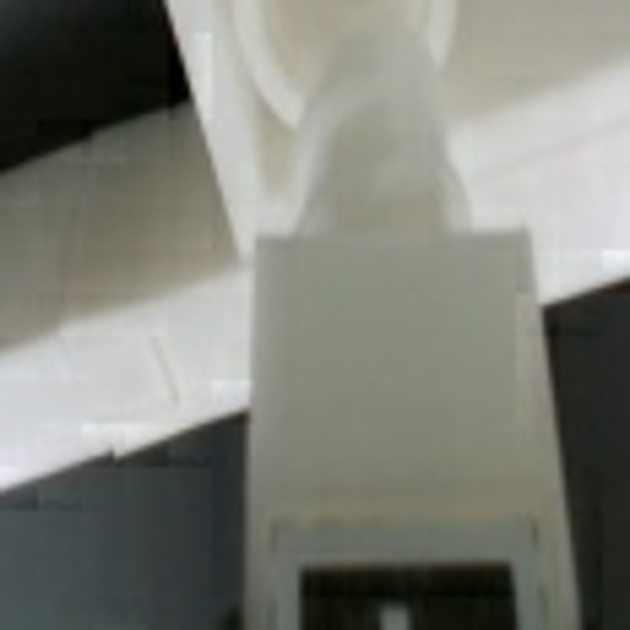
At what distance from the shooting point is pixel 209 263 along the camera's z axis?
15.5 cm

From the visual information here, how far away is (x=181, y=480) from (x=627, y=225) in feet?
0.40

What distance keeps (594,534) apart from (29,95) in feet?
0.51

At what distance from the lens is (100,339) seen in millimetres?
159

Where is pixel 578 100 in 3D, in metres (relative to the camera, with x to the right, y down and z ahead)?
(0.042, -0.019, 0.136)

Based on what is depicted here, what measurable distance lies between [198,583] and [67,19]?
110 millimetres

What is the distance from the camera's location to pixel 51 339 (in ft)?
0.52

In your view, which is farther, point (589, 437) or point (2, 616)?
point (2, 616)

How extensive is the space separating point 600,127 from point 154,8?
0.08 metres

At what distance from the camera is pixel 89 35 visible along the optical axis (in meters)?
0.17

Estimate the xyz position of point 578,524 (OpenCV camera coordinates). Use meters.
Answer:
(0.071, 0.032, 0.230)

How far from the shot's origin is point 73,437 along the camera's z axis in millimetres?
169

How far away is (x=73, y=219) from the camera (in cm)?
16.9

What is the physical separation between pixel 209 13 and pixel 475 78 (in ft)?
0.15

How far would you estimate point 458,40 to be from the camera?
0.479 feet

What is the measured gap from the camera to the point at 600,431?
21.3 cm

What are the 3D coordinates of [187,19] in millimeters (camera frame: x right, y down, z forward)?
(-19, -25, 128)

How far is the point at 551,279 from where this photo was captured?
0.15 metres

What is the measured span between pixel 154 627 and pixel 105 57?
0.385 ft
